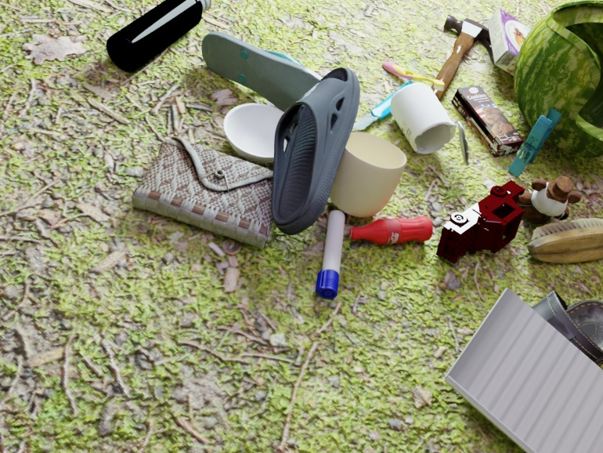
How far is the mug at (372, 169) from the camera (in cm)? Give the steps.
Edge pixels: (382, 138), (353, 216)
Actual size ≈ 11.8 cm
Size in the image = sqrt((382 - 353)^2 + (216 - 138)^2) = 83 px
Focal length ≈ 720 px
Distance = focal length * actual size / size in the image = 720 * 11.8 / 83 = 102.4 cm
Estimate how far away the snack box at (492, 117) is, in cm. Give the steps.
Edge pixels: (461, 87), (513, 153)
Actual size ≈ 14.6 cm
Size in the image = sqrt((513 - 461)^2 + (153 - 87)^2) = 84 px
Distance = focal length * actual size / size in the image = 720 * 14.6 / 84 = 125.1 cm
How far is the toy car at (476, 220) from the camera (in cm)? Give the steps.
Edge pixels: (437, 249), (523, 190)
Actual size ≈ 15.2 cm
Size in the image = sqrt((523 - 437)^2 + (249 - 190)^2) = 104 px
Distance = focal length * actual size / size in the image = 720 * 15.2 / 104 = 105.2 cm
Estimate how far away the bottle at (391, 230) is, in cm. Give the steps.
Edge pixels: (349, 234), (433, 227)
Actual size ≈ 11.7 cm
Size in the image = sqrt((433 - 349)^2 + (234 - 227)^2) = 84 px
Distance = focal length * actual size / size in the image = 720 * 11.7 / 84 = 100.3 cm
